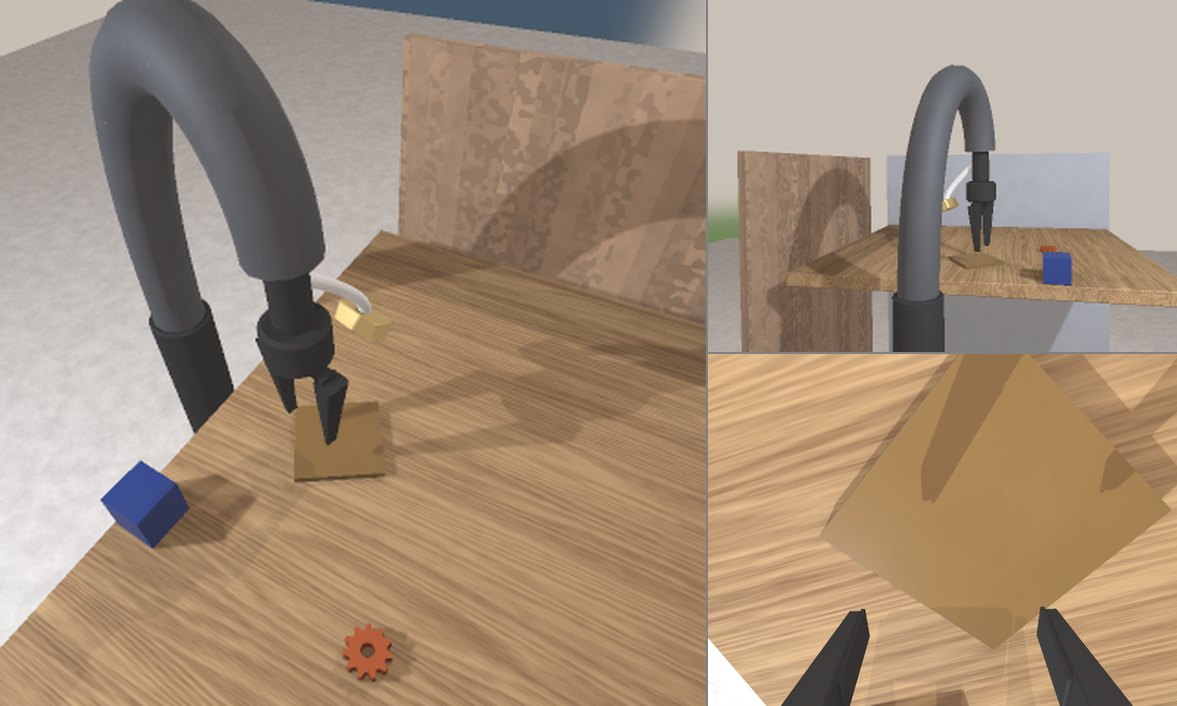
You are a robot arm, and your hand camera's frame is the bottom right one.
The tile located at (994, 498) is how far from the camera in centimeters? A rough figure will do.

roughly 13 cm

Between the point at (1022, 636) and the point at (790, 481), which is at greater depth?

the point at (1022, 636)

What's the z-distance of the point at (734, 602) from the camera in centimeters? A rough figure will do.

roughly 16 cm

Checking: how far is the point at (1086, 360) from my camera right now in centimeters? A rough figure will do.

roughly 12 cm

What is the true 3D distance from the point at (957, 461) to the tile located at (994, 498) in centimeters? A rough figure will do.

roughly 2 cm

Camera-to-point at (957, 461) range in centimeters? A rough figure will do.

roughly 12 cm

